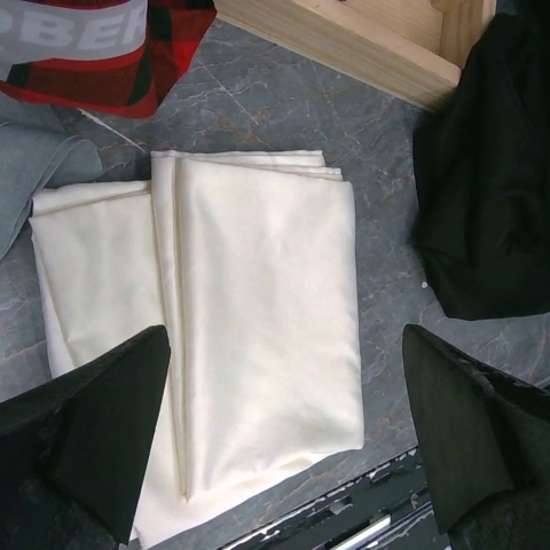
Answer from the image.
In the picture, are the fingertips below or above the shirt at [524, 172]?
below
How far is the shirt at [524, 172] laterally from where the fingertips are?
right: 21.2 cm
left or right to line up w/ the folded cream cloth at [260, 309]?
left
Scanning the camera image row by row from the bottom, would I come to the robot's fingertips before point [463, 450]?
no
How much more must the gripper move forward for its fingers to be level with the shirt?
23.9 cm
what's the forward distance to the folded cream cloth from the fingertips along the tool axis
10.5 cm
